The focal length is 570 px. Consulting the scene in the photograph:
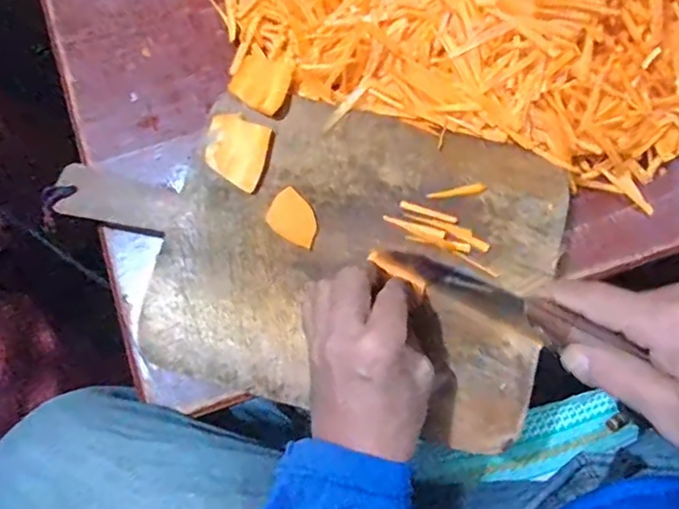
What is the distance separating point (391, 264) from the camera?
428mm

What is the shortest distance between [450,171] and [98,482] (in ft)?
1.07

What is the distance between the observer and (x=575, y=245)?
1.492ft

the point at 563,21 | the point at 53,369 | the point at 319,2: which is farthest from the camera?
the point at 53,369

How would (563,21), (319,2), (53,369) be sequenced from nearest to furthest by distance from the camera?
(563,21) < (319,2) < (53,369)

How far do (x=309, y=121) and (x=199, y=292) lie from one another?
6.26 inches

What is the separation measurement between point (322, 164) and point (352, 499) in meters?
0.24

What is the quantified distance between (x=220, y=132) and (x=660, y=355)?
1.118 feet

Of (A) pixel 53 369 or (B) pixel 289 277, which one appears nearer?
(B) pixel 289 277

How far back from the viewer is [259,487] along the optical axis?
0.41m

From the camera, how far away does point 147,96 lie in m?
0.50

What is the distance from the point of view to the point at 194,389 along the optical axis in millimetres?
449

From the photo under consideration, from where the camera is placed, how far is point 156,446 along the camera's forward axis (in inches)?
15.40

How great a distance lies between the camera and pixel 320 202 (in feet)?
1.46

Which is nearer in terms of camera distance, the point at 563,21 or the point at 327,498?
the point at 327,498

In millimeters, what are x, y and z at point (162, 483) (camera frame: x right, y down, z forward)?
(-114, 148, 375)

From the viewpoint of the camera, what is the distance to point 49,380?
0.52 metres

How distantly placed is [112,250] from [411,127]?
26.3 cm

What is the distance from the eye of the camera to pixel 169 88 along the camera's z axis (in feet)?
1.65

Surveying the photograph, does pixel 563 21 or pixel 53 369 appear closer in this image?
pixel 563 21

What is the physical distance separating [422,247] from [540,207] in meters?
0.10

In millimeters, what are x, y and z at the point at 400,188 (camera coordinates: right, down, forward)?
(48, -51, 442)

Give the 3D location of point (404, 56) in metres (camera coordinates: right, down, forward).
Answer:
(0.051, -0.156, 0.447)
